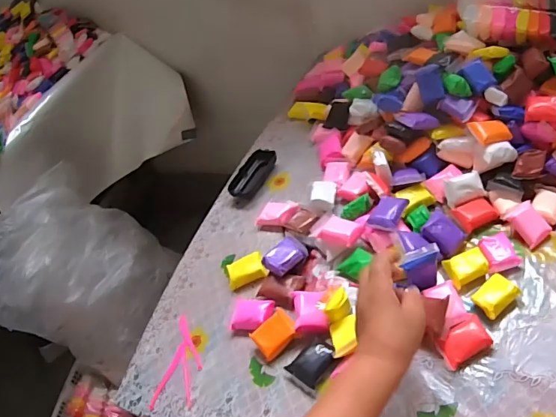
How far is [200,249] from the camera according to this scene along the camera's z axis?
789mm

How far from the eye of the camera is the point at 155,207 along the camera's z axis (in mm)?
1709

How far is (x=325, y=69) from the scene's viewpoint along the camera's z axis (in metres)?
1.004

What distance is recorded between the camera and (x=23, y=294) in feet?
3.559

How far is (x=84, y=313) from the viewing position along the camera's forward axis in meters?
1.147

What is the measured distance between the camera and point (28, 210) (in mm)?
1074

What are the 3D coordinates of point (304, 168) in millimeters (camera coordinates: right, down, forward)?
(48, -72, 849)

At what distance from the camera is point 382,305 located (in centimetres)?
43.8

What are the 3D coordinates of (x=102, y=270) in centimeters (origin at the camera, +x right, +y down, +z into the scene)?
(-49.4, 14.7, 121.2)

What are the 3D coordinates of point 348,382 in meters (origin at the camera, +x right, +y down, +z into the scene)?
(0.057, 0.148, 0.374)

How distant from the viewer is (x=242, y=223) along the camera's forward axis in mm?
798

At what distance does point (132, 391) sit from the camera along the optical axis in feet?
2.093
